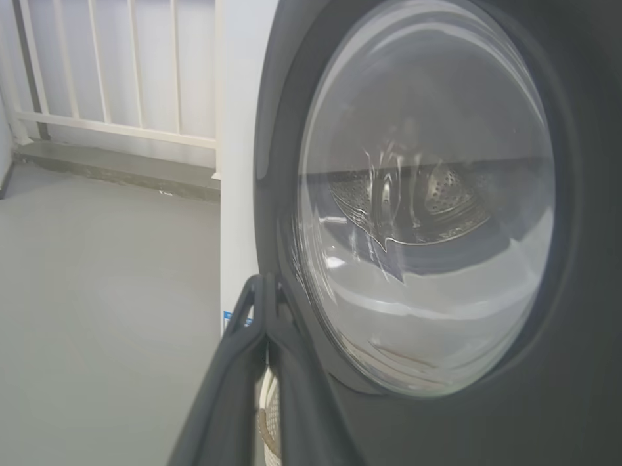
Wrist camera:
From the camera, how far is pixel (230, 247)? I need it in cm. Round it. 53 centimeters.
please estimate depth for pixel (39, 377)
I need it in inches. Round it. 22 inches.
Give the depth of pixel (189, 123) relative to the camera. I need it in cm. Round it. 123 centimeters.
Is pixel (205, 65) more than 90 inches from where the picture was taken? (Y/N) N.
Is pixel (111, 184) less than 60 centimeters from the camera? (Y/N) N.
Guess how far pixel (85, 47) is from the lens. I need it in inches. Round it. 45 inches.
